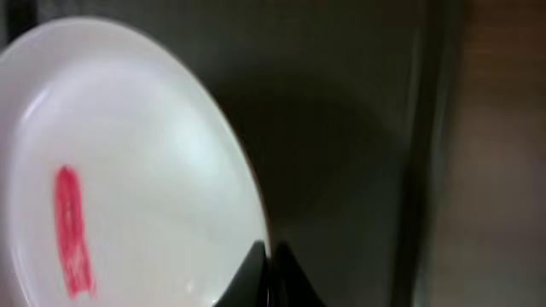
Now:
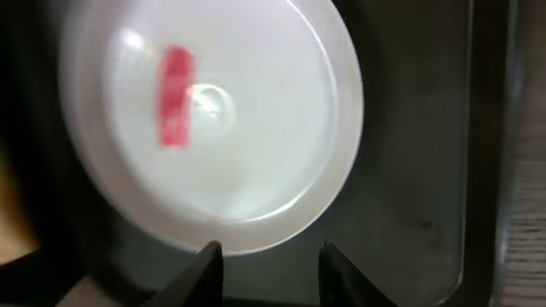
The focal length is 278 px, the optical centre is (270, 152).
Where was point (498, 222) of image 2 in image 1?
out of view
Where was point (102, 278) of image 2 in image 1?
out of view
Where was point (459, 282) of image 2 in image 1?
out of view
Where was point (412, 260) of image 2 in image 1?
out of view
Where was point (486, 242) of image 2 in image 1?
out of view
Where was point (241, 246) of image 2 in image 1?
out of view
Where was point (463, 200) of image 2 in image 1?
out of view
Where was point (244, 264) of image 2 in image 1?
out of view
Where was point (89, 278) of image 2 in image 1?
out of view
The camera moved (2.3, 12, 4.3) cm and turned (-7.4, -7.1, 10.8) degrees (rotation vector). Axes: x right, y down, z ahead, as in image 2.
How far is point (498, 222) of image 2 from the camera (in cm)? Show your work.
Same point in image 1: out of view, so can't triangulate
Depth ≈ 15.3 cm
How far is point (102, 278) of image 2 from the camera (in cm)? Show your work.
Same point in image 1: out of view, so can't triangulate
Depth ≈ 24.3 cm
